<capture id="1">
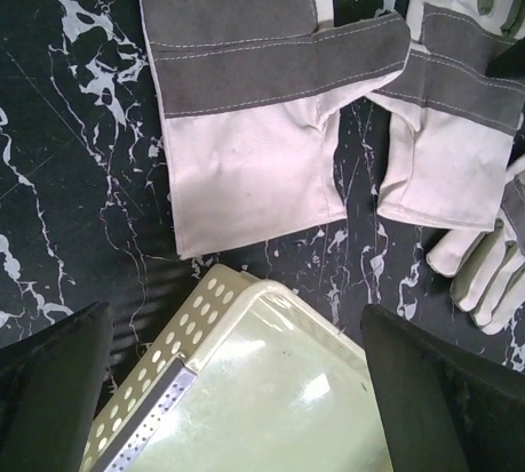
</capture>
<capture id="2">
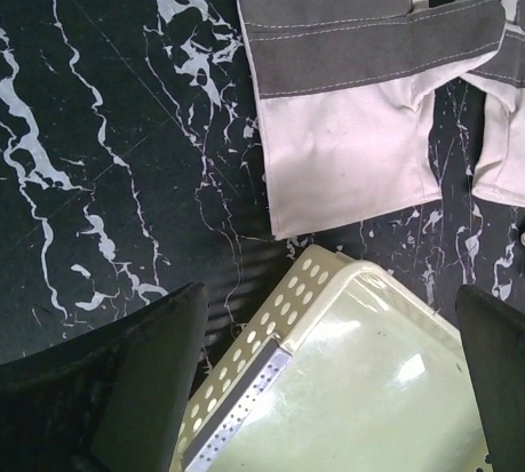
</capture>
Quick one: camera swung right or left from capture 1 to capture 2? left
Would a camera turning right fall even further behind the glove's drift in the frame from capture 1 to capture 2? no
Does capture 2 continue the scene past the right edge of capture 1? no
